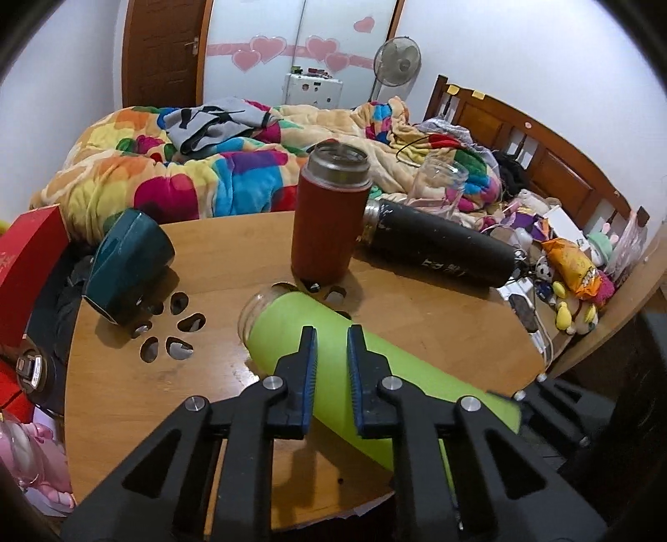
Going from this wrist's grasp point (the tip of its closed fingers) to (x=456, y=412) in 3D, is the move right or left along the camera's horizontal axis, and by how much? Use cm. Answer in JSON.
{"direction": "right", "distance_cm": 3.9}

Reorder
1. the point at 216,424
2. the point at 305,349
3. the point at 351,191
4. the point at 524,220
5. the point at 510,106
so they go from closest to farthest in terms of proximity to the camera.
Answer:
the point at 216,424
the point at 305,349
the point at 351,191
the point at 524,220
the point at 510,106

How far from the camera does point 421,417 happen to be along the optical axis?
0.206ft

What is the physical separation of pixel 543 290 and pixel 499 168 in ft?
1.76

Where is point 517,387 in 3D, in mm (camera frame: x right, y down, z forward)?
(197, 126, 200)

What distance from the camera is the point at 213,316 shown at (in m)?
0.20

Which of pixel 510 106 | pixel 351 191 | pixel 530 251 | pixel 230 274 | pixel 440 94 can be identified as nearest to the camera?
pixel 351 191

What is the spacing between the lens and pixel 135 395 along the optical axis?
0.443 feet

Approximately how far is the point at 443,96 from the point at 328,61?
1.00 metres

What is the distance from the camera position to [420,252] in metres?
0.27

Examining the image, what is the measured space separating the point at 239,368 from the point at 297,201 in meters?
0.14

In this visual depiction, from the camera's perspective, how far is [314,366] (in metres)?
0.11

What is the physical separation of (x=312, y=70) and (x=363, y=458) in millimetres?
1911

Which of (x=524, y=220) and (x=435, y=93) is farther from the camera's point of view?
(x=435, y=93)

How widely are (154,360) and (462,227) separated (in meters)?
0.34

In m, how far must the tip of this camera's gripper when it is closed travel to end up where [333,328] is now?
0.005

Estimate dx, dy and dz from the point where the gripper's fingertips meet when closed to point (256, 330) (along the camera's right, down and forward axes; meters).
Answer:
(-0.046, 0.002, 0.015)

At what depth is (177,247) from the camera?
0.25m

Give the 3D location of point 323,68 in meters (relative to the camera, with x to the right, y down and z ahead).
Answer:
(-0.086, -1.642, 1.616)

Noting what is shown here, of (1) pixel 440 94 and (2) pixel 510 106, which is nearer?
(2) pixel 510 106

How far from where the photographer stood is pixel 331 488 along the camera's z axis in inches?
4.95

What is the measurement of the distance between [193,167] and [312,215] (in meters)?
0.39

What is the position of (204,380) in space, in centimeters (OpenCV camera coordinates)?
(-9.8, 8.4, 16.3)

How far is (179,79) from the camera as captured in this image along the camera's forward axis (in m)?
1.59

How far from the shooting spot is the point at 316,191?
0.18 meters

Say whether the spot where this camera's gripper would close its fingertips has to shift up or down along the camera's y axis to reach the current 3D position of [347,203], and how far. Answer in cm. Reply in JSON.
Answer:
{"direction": "up", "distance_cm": 8.5}

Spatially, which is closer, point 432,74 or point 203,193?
point 203,193
